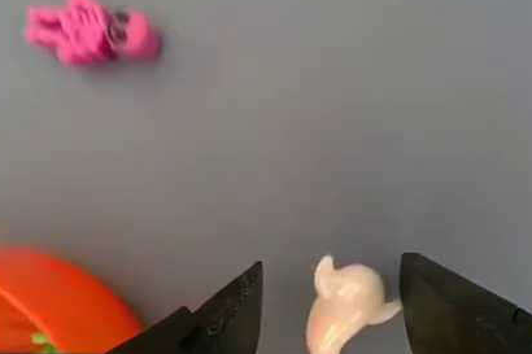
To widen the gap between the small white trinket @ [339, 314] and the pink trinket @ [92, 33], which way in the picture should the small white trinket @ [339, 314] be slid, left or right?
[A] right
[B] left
A
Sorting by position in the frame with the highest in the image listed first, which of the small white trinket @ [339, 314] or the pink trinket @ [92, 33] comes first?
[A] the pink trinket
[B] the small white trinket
A
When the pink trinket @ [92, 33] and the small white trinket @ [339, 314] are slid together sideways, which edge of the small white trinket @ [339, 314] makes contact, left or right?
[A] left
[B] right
A
